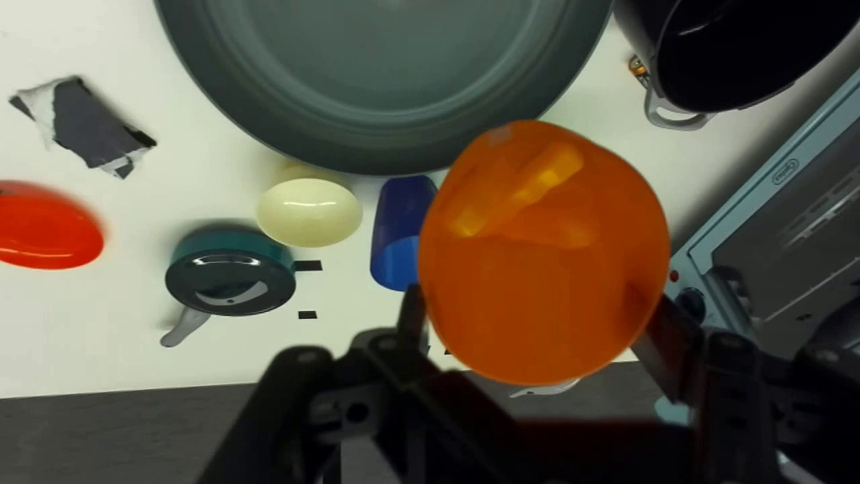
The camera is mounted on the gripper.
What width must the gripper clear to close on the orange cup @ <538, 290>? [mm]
73 millimetres.
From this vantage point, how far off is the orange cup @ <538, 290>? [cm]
16.3 centimetres.
